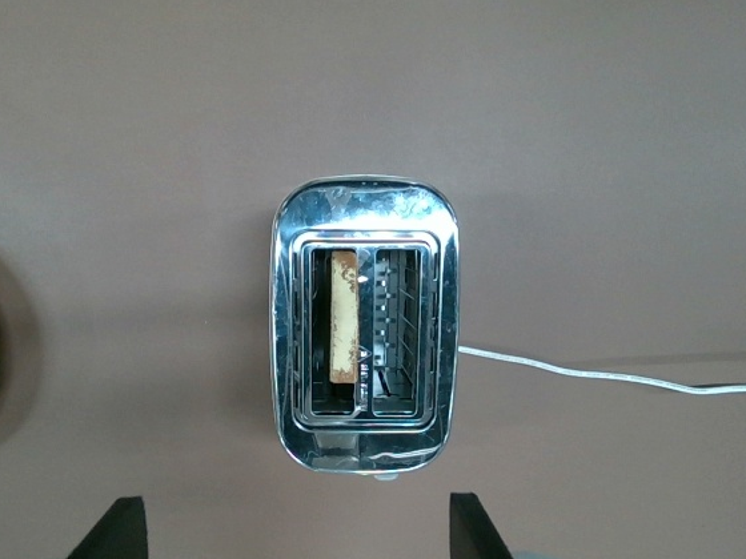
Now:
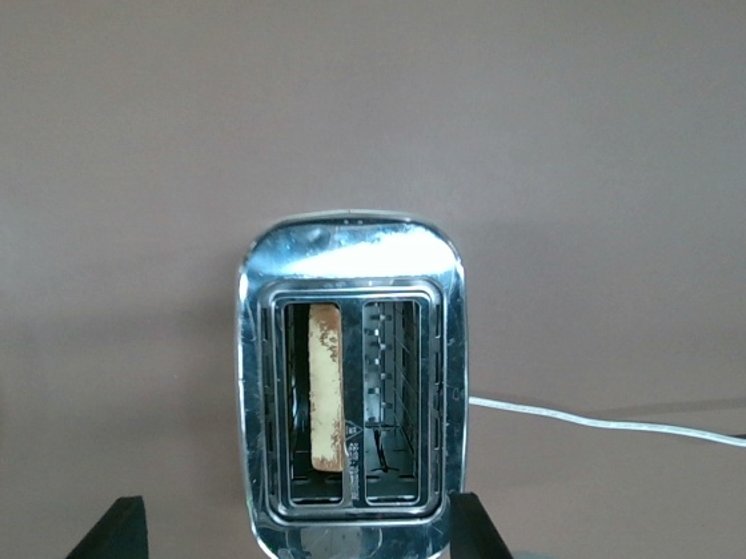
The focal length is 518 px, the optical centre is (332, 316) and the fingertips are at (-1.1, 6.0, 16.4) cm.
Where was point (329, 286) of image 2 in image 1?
[348, 236]
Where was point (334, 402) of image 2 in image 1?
[352, 324]
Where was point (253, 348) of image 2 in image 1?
[285, 284]
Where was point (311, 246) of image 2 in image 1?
[334, 202]
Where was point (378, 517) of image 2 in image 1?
[383, 426]
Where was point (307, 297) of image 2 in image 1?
[330, 244]
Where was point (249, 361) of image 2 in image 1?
[281, 295]
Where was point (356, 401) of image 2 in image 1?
[367, 330]
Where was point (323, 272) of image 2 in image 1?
[343, 223]
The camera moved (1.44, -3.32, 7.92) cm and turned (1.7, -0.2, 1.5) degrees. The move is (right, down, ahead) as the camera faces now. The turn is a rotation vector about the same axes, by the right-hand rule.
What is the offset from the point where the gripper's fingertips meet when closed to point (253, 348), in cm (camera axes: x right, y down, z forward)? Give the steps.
Same point in image 1: (285, 284)
Lens distortion: small
With the camera's turn undone = (285, 284) rotated by (-1.7, 0.2, -1.5) degrees = (286, 301)
Shift in y = 301 − 348 = -47 px
Pixels from centre = 301 − 316 = -15 px
Depth = (focal length × move down − pixels from centre × move ahead) / shift = (518 × (-3.32) − (-15) × 7.92) / (-47) = (-1719.76 − (-118.8)) / (-47) = -1600.96 / (-47) = 34.1 cm
Right of the camera = (x − centre x) × depth / focal length = (253 − 332) × 34.1 / 518 = -5.2 cm
Down from the camera = (y − centre y) × depth / focal length = (348 − 316) × 34.1 / 518 = 2.1 cm
Offset = (right, down, depth) − fingertips = (-5.2, 2.1, 34.1) − (-1.1, 6.0, 16.4) = (-4.1, -3.9, 17.7) cm
If I closed now, would that point be between the fingertips? no
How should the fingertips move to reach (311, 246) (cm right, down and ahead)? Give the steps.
Same point in image 1: (334, 202)
Lens distortion: small
With the camera's turn undone = (334, 202) rotated by (-1.7, 0.2, -1.5) degrees = (333, 218)
Shift in y = 218 − 246 = -28 px
Pixels from centre = 218 − 316 = -98 px
Depth = (focal length × move down − pixels from centre × move ahead) / shift = (518 × (-3.32) − (-98) × 7.92) / (-28) = (-1719.76 − (-776.16)) / (-28) = -943.6 / (-28) = 33.7 cm
Right of the camera = (x − centre x) × depth / focal length = (311 − 332) × 33.7 / 518 = -1.4 cm
Down from the camera = (y − centre y) × depth / focal length = (246 − 316) × 33.7 / 518 = -4.6 cm
Offset = (right, down, depth) − fingertips = (-1.4, -4.6, 33.7) − (-1.1, 6.0, 16.4) = (-0.3, -10.6, 17.3) cm
If I closed now, would that point be between the fingertips? no
